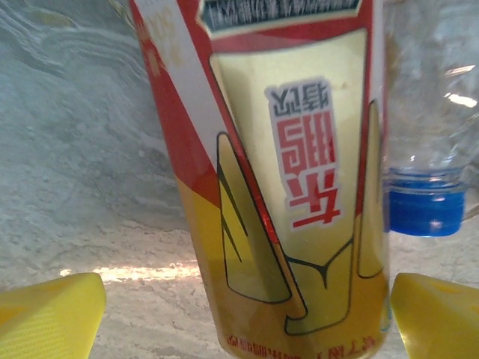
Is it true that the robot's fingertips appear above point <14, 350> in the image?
Yes.

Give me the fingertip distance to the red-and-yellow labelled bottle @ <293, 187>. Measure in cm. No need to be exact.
Measured from the fingertips, the red-and-yellow labelled bottle @ <293, 187> is 4 centimeters away.

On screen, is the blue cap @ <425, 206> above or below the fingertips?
The blue cap @ <425, 206> appears above the fingertips in the picture.

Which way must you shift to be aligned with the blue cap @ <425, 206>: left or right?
With the gripper as reference, the blue cap @ <425, 206> sits to the right.

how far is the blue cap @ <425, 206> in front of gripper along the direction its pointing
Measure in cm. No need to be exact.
Along the tool axis, the blue cap @ <425, 206> sits beyond the tool tip by 3 centimeters.

